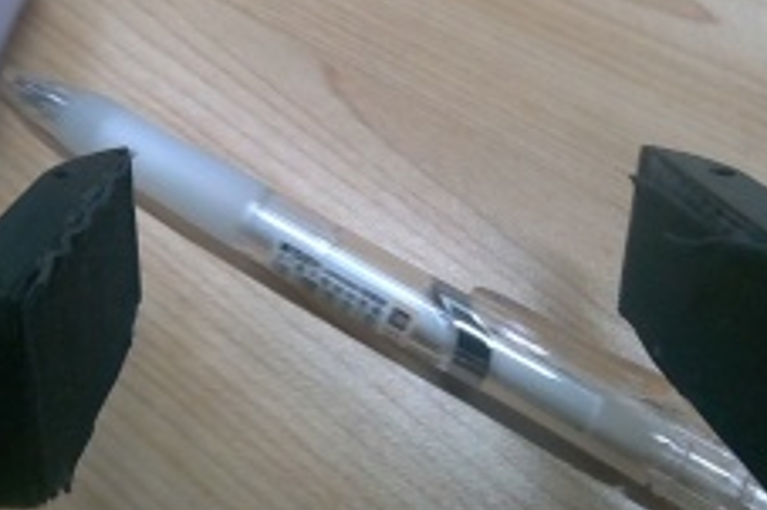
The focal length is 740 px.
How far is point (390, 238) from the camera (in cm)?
12.2
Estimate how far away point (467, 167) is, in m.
0.127
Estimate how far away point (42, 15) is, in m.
0.147
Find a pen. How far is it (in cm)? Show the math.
Pixel: (376, 295)
Opposite edges: (420, 358), (458, 287)
Span in the image = √((458 − 420)² + (358 − 287)²) = 81 px
True span ≈ 1.3 cm
Distance from the camera = focal length × true span ÷ span in the image = 740 × 1.3 ÷ 81 = 11.9 cm
